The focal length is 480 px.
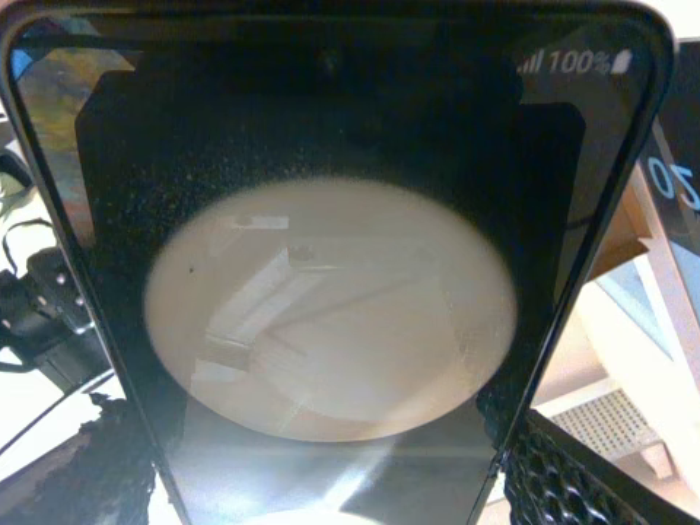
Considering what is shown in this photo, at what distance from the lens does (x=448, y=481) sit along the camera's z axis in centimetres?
10.7

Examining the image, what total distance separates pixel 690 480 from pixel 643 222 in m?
1.284

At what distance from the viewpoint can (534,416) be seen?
8.8cm

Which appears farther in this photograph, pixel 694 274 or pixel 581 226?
pixel 694 274

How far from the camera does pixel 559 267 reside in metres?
0.071

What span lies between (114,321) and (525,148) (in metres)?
0.066

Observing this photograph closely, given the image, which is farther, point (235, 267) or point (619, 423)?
point (619, 423)

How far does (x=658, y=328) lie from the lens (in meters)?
1.309

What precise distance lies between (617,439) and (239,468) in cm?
239.5

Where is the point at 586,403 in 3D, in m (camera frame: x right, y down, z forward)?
(1.109, 0.660, 2.235)

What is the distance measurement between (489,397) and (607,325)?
1.921m

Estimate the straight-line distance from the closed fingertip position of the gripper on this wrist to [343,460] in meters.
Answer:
0.009

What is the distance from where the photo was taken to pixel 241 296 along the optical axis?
7.0 cm

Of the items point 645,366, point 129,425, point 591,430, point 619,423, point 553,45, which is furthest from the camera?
point 591,430

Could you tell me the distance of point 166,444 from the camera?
94 mm

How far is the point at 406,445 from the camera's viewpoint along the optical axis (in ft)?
0.316

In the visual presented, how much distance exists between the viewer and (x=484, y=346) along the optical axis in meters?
0.080

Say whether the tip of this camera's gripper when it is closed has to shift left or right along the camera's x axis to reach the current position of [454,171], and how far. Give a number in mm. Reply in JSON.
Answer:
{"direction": "right", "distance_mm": 17}

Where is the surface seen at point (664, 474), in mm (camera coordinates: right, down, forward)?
(1279, 865, 1943)

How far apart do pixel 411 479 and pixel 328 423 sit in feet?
0.099

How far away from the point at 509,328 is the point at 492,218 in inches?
0.82

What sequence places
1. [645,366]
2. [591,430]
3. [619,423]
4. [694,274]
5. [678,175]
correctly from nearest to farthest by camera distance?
[678,175] → [694,274] → [645,366] → [619,423] → [591,430]

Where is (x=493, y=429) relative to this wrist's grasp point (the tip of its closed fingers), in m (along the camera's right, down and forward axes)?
(0.032, -0.001, -0.002)

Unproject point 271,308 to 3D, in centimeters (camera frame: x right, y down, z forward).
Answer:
(-1.2, 0.7, 7.1)

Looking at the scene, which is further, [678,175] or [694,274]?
[694,274]

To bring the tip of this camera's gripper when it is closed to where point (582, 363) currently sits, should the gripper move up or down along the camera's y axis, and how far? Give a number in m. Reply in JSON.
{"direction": "down", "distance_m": 0.448}

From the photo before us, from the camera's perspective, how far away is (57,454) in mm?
66
